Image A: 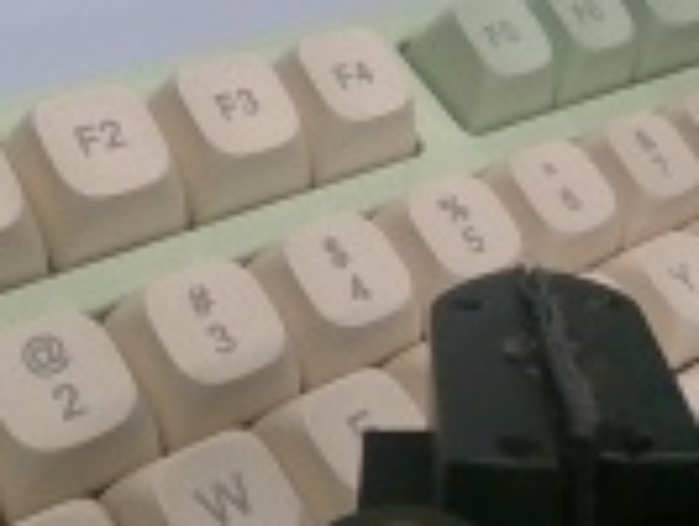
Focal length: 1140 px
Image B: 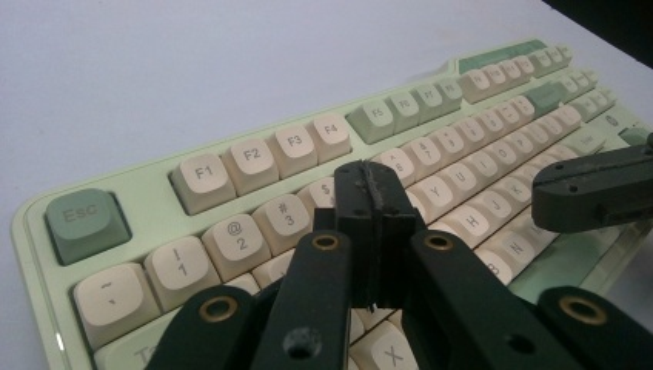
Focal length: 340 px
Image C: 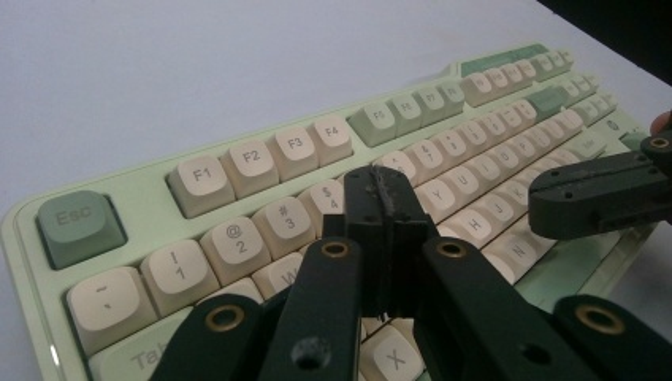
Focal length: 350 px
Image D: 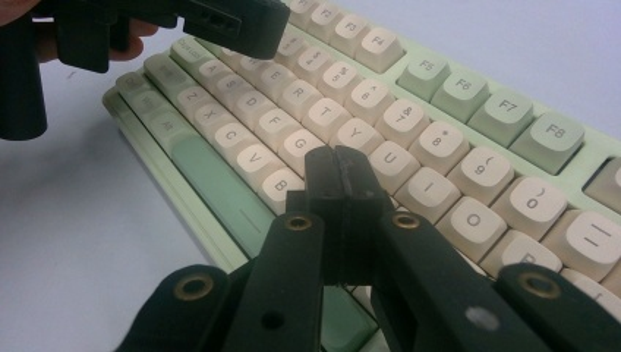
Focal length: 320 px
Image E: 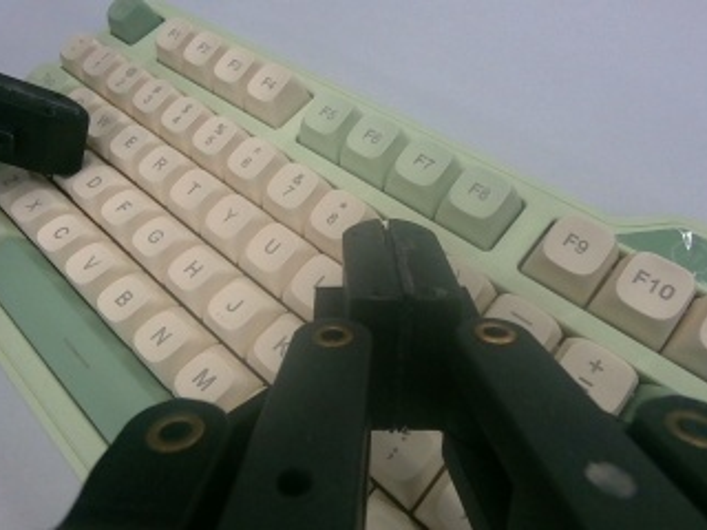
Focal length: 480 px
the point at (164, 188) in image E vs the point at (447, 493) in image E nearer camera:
the point at (447, 493) in image E
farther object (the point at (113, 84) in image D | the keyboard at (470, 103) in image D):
the point at (113, 84) in image D
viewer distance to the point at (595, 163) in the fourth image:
12cm
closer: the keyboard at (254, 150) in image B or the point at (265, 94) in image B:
the keyboard at (254, 150) in image B
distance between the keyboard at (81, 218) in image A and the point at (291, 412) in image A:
3cm
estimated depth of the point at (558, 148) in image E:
19cm
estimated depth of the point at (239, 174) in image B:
12cm
